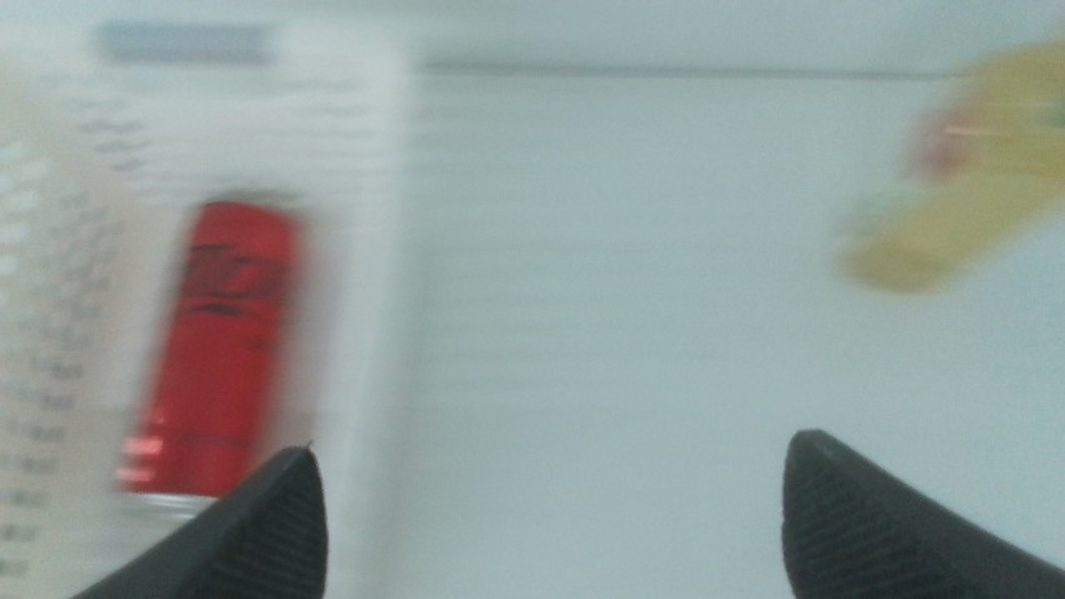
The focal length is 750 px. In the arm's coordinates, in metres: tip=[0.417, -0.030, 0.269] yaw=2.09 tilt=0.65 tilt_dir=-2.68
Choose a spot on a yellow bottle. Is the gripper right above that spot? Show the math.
Yellow bottle: at (992, 163)
Going straight down, the gripper lands at: (527, 515)
Error right in the image ~ 0.189 m
Error up in the image ~ 0.131 m
Image right, in the arm's axes = (cos(yaw), sin(yaw)) = (cos(2.09), sin(2.09)) = (-0.496, 0.868)
Image up, in the arm's axes = (-sin(yaw), cos(yaw)) = (-0.868, -0.496)
Move = error right * image right + error up * image up = 0.189 * (-0.496, 0.868) + 0.131 * (-0.868, -0.496) = (-0.207, 0.099) m
Target = tip + move = (0.417, -0.030) + (-0.207, 0.099) = (0.210, 0.069) m
Distance to move = sqrt((-0.207)**2 + 0.099**2) = 0.229 m
Lined up (within 0.02 m)? 0.229 >= 0.02, so no
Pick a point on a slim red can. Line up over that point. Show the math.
Slim red can: at (193, 443)
Going straight down, the gripper lands at: (527, 515)
Error right in the image ~ -0.145 m
Error up in the image ~ 0.034 m
Image right, in the arm's axes = (cos(yaw), sin(yaw)) = (cos(2.09), sin(2.09)) = (-0.496, 0.868)
Image up, in the arm's axes = (-sin(yaw), cos(yaw)) = (-0.868, -0.496)
Move = error right * image right + error up * image up = -0.145 * (-0.496, 0.868) + 0.034 * (-0.868, -0.496) = (0.042, -0.143) m
Target = tip + move = (0.417, -0.030) + (0.042, -0.143) = (0.459, -0.173) m
Distance to move = sqrt(0.042**2 + (-0.143)**2) = 0.149 m
Lined up already (within 0.02 m)? 0.149 >= 0.02, so no
